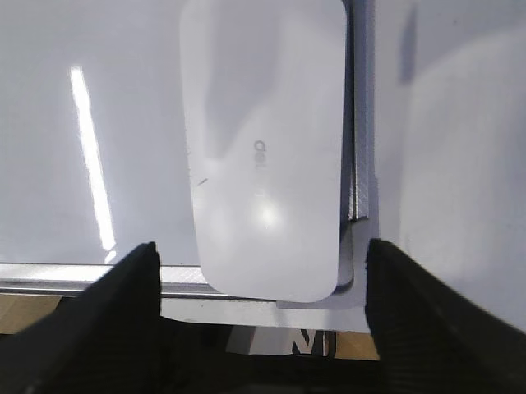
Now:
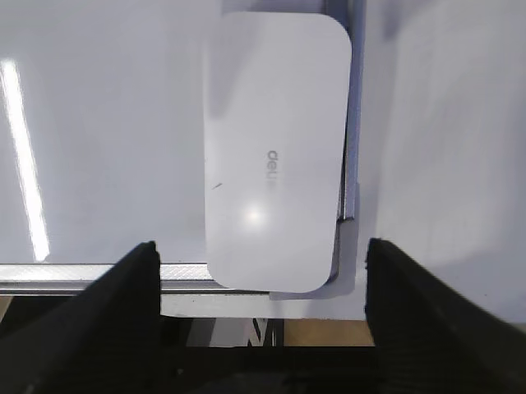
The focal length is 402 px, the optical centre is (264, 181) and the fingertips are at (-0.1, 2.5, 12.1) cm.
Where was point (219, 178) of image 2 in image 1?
[204, 173]
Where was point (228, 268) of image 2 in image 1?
[221, 272]
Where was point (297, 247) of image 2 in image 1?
[295, 250]
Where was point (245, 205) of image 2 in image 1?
[235, 203]
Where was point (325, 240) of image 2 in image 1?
[327, 243]
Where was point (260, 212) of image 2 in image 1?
[252, 210]
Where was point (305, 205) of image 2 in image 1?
[301, 202]
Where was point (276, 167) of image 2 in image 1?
[265, 159]
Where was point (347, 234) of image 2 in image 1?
[360, 236]
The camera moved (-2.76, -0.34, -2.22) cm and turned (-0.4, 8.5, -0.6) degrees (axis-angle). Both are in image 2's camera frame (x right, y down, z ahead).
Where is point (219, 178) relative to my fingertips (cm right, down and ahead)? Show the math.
Same point in image 1: (204, 173)
Lens distortion: small
Without the rotation = (204, 173) rotated by (0.4, -8.5, 0.6) degrees = (141, 169)
Parallax in x = 141 - 219 = -78 px
Pixels from centre = 141 - 264 = -123 px
Depth = (focal length · move right - pixels from centre · move ahead) / parallax = (402 · (-2.76) - (-123) · (-2.22)) / (-78) = (-1109.52 - 273.06) / (-78) = -1382.58 / (-78) = 17.7 cm
Right of the camera = (x - centre x) · depth / focal length = (219 - 264) · 17.7 / 402 = -2.0 cm
Down from the camera = (y - centre y) · depth / focal length = (178 - 181) · 17.7 / 402 = -0.1 cm
From the fingertips = (right, down, depth) - fingertips = (-2.0, -0.1, 17.7) - (-0.1, 2.5, 12.1) = (-1.9, -2.6, 5.6) cm
Would the fingertips close on that exact spot? no
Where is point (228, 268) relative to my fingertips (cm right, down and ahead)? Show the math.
Same point in image 1: (221, 272)
Lens distortion: small
Without the rotation = (221, 272) rotated by (0.4, -8.5, 0.6) degrees = (158, 271)
Parallax in x = 158 - 228 = -70 px
Pixels from centre = 158 - 264 = -106 px
Depth = (focal length · move right - pixels from centre · move ahead) / parallax = (402 · (-2.76) - (-106) · (-2.22)) / (-70) = (-1109.52 - 235.32) / (-70) = -1344.84 / (-70) = 19.2 cm
Right of the camera = (x - centre x) · depth / focal length = (228 - 264) · 19.2 / 402 = -1.7 cm
Down from the camera = (y - centre y) · depth / focal length = (268 - 181) · 19.2 / 402 = 4.2 cm
From the fingertips = (right, down, depth) - fingertips = (-1.7, 4.2, 19.2) - (-0.1, 2.5, 12.1) = (-1.6, 1.7, 7.1) cm
Would the fingertips close on that exact spot? no
